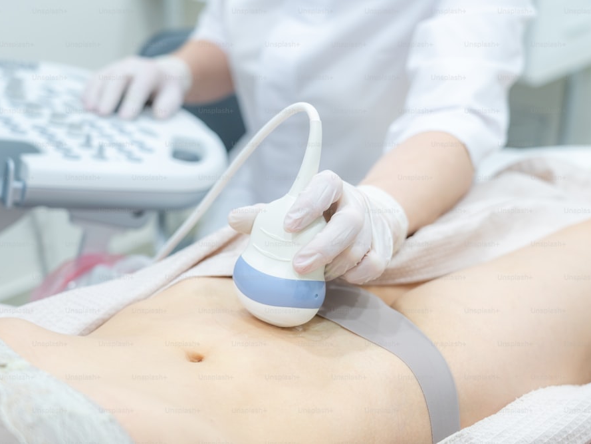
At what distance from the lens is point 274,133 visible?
1.20 m

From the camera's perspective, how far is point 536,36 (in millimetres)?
1910

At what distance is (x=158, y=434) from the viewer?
0.45m

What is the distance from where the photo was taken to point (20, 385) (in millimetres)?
411

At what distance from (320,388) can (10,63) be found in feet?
3.18

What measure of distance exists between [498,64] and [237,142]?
72cm

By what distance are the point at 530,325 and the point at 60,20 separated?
1.70m

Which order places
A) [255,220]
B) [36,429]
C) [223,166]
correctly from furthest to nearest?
[223,166]
[255,220]
[36,429]

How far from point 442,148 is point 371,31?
0.33 m

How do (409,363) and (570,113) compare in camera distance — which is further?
(570,113)

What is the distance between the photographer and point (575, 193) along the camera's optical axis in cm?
104

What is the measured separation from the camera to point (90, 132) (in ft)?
3.12

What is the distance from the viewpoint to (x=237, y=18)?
3.85 ft

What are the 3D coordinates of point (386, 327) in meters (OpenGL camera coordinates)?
(0.10, -0.11, -0.65)

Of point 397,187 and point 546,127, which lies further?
point 546,127

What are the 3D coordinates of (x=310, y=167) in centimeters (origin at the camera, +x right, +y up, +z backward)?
(1, 5, -58)

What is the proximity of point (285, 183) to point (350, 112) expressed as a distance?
21cm

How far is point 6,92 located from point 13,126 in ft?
0.55

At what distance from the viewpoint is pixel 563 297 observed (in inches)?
29.1

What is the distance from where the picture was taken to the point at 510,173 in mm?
1056

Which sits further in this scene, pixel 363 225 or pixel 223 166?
pixel 223 166

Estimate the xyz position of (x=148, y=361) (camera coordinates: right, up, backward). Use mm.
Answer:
(-132, -126, -538)

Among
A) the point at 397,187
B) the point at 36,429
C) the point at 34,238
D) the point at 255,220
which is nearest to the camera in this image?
the point at 36,429
